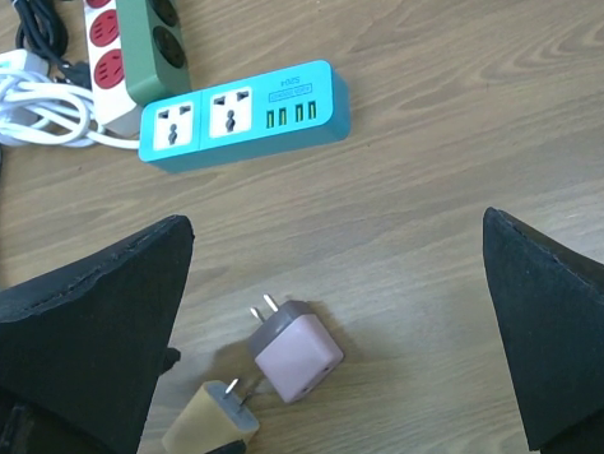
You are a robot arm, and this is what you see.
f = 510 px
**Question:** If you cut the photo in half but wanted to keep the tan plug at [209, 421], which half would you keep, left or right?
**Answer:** Left

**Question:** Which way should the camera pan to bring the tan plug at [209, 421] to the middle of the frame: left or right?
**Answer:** Left

